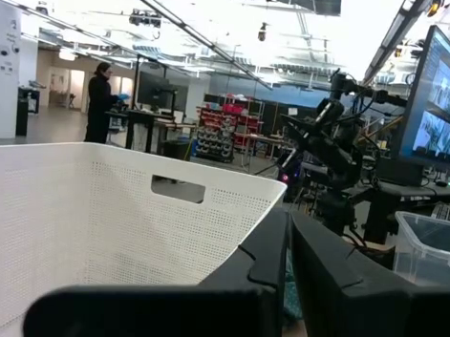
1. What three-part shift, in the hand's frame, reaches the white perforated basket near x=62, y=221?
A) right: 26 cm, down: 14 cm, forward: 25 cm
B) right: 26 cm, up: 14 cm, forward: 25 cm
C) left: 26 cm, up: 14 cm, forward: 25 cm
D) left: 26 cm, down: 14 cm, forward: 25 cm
D)
